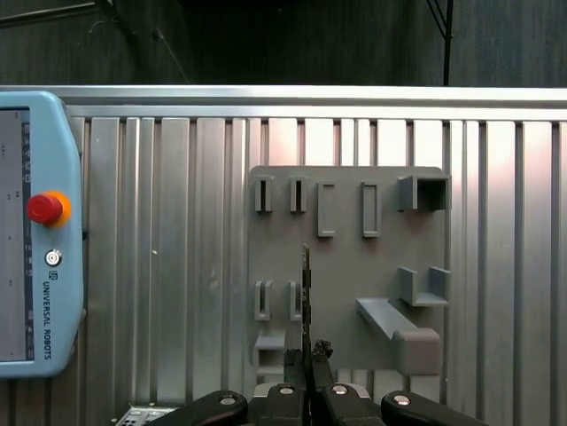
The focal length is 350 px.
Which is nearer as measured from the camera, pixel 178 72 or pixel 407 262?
pixel 407 262

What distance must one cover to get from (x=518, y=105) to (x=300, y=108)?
0.240 m

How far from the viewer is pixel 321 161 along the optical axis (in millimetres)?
382

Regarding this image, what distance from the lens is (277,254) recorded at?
376 millimetres

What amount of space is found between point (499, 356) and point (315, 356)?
33.1 centimetres

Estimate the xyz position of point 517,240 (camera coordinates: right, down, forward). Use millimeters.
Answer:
(257, 24, 379)

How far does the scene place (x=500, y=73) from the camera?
1.198 m

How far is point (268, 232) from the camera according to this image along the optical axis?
14.82 inches

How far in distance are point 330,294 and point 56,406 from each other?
328 mm

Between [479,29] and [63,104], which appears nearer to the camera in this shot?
[63,104]

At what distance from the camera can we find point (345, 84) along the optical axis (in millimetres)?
1195

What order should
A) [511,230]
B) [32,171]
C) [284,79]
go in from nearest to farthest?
1. [32,171]
2. [511,230]
3. [284,79]

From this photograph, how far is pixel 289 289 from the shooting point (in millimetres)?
375

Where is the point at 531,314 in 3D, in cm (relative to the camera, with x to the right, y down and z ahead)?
(27.0, 10.5, 37.6)

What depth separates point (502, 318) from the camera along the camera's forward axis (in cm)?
37.6

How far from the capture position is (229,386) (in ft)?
1.251

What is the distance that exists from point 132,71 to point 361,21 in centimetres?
81.3
